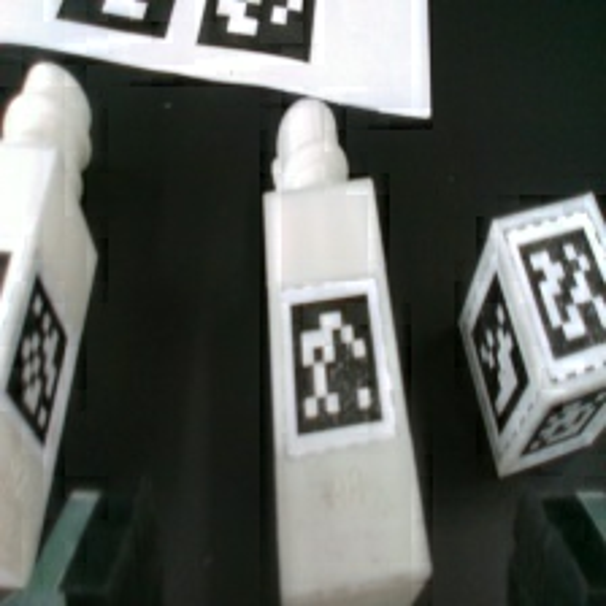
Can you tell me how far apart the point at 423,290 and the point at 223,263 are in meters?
0.068

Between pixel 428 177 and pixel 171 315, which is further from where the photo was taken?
pixel 428 177

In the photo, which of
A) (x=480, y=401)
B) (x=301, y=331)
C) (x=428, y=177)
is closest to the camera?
(x=301, y=331)

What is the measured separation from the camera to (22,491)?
10.9cm

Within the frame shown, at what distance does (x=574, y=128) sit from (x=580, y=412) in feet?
0.283

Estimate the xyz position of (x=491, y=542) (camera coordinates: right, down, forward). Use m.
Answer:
(0.051, 0.038, 0.119)

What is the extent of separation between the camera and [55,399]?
0.123m

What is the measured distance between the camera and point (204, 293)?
0.142 meters

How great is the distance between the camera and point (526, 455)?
0.393ft

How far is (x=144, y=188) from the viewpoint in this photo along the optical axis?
0.155 meters

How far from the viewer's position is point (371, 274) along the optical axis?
109 millimetres

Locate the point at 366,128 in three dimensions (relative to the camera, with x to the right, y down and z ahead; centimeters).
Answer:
(2.3, -3.7, 16.6)

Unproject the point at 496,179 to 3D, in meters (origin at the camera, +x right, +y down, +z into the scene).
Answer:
(0.070, -0.025, 0.160)

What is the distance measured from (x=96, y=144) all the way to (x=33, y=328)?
0.200ft

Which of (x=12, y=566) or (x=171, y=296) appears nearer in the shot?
(x=12, y=566)

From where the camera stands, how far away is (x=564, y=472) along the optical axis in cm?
12.5

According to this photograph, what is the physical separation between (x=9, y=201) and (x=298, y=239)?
0.253ft

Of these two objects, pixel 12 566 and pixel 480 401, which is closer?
pixel 12 566

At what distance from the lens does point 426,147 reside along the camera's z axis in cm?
16.4

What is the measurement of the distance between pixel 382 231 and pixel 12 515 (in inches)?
4.64

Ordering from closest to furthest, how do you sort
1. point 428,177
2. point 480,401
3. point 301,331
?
point 301,331, point 480,401, point 428,177

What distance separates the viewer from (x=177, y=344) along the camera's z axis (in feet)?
0.444

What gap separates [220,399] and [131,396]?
27 millimetres
